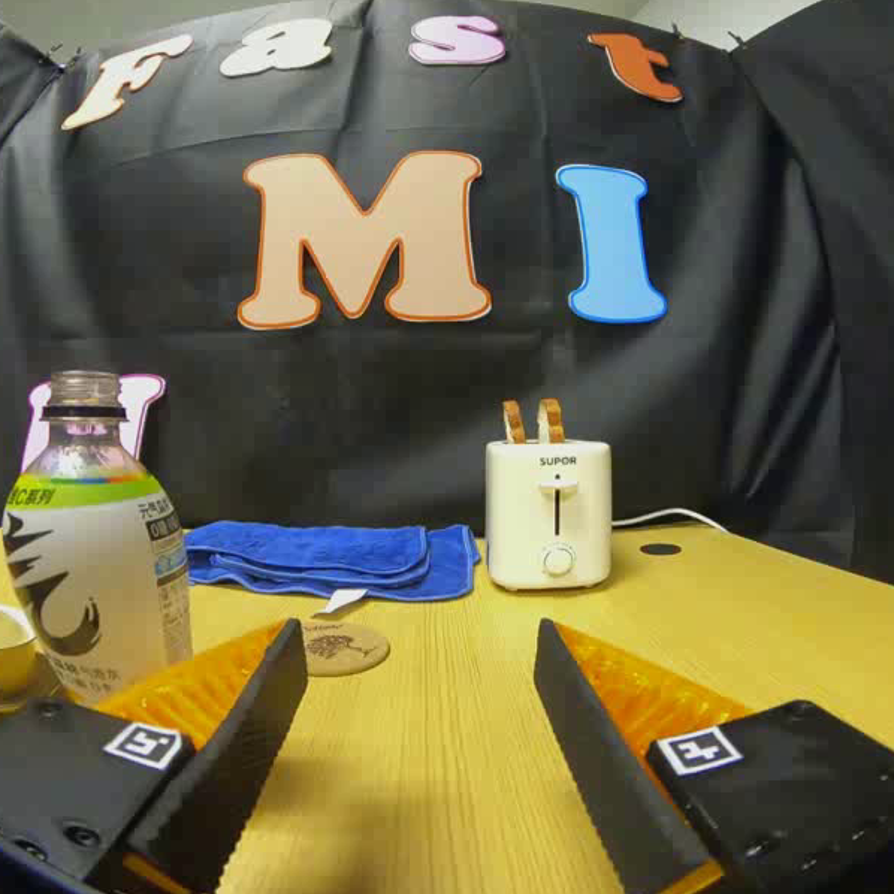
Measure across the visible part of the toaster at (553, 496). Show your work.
True size ≈ 12.7 cm
Edge pixels: (486, 496), (612, 496)
Apparent size = 612 - 486 = 126 px
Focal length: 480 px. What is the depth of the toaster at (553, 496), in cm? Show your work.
Distance from the camera = focal length * true size / apparent size = 480 * 12.7 / 126 = 48.4 cm
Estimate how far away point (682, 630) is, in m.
0.336
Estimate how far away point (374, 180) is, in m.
0.670
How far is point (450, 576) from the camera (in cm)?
51.1
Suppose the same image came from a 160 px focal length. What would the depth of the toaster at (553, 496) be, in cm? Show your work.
Distance from the camera = focal length * true size / apparent size = 160 * 12.7 / 126 = 16.1 cm
